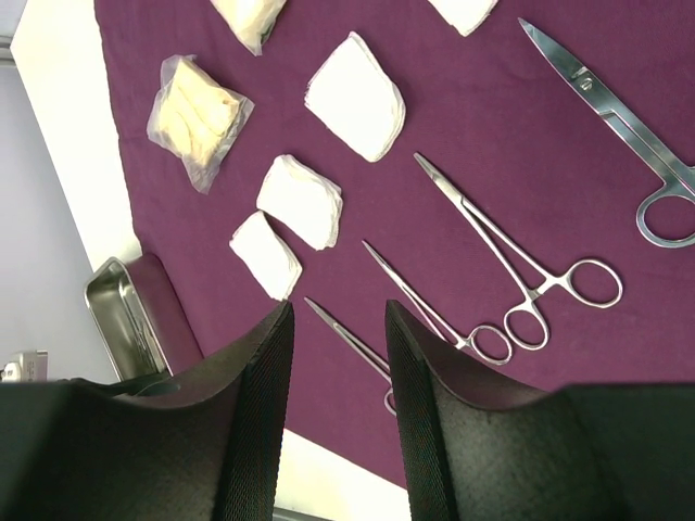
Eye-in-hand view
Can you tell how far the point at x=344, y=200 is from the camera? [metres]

0.310 metres

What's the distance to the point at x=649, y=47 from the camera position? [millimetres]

186 millimetres

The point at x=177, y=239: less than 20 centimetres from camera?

no

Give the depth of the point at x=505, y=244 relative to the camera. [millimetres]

247 millimetres

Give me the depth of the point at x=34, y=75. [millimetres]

593 millimetres

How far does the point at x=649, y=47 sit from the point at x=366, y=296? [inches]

8.6 inches

